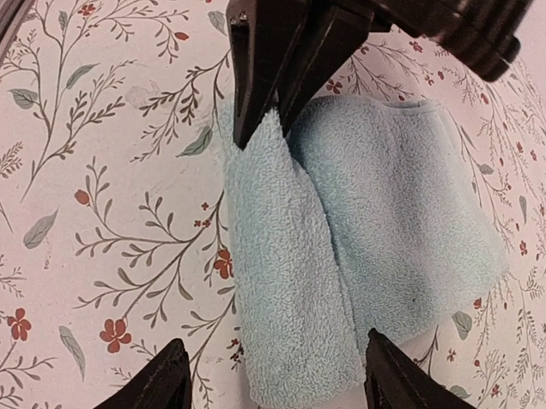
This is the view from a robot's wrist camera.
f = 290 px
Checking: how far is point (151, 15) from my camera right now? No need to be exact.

0.18 metres

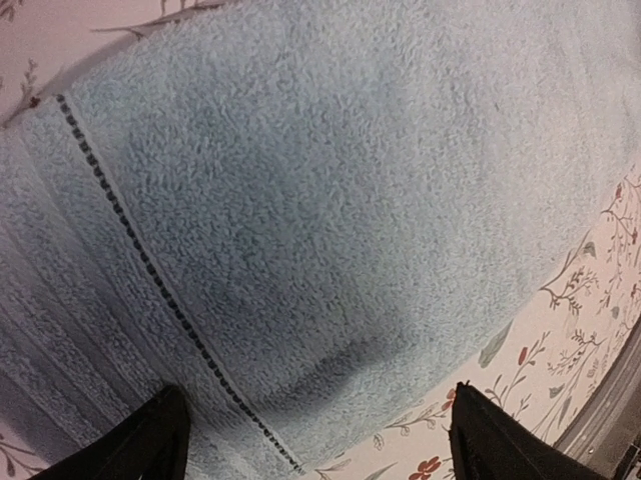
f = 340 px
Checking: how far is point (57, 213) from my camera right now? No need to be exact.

0.08 metres

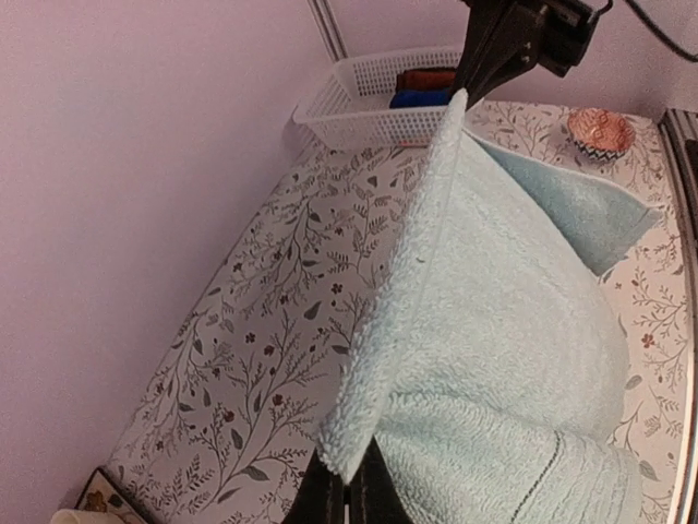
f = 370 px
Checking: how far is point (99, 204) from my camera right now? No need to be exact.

0.41 metres

